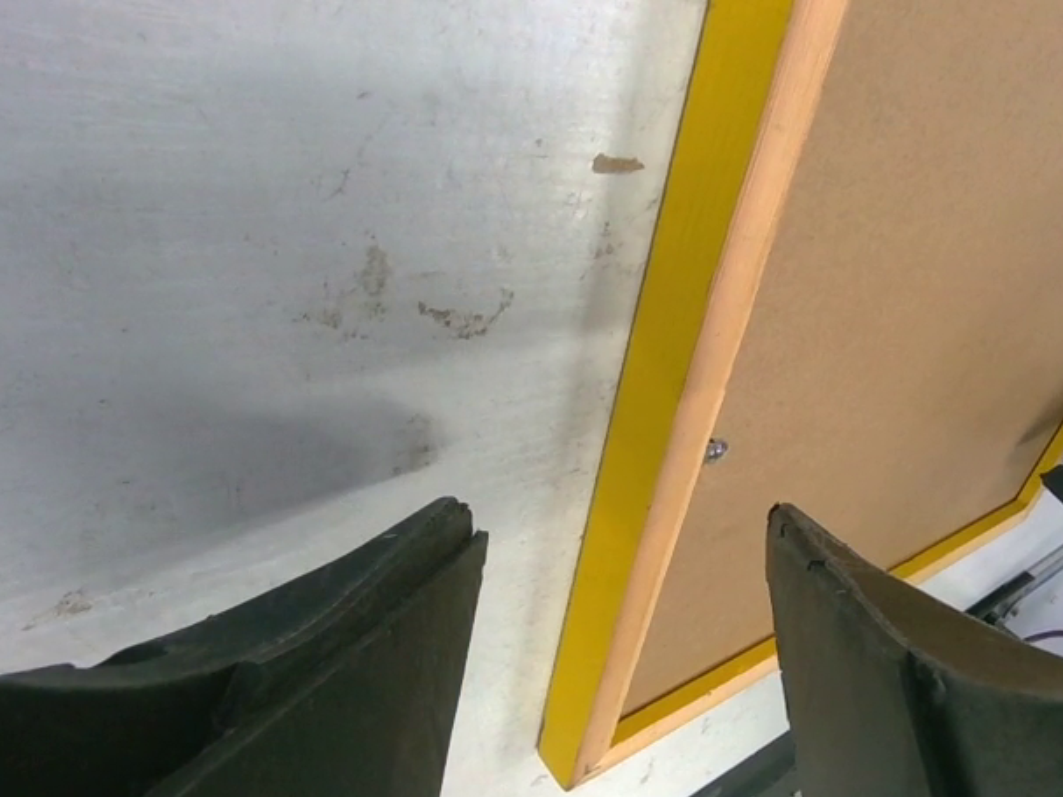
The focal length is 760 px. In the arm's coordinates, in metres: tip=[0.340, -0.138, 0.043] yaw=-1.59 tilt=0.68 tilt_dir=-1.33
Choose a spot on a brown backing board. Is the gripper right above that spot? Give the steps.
Brown backing board: at (1027, 126)
Going straight down, the gripper lands at: (524, 421)
Error right in the picture ≈ 0.164 m
Error up in the picture ≈ 0.033 m
Picture right, in the arm's axes = (cos(yaw), sin(yaw)) = (cos(-1.59), sin(-1.59)) = (-0.019, -1.000)
Picture up, in the arm's axes = (-sin(yaw), cos(yaw)) = (1.000, -0.019)
Move = error right × picture right + error up × picture up = 0.164 × (-0.019, -1.000) + 0.033 × (1.000, -0.019) = (0.030, -0.165) m
Target = tip + move = (0.340, -0.138) + (0.030, -0.165) = (0.370, -0.303) m
Length of the move = √(0.030² + (-0.165)²) = 0.168 m
Lined up (within 0.02 m)? 0.168 ≥ 0.02, so no
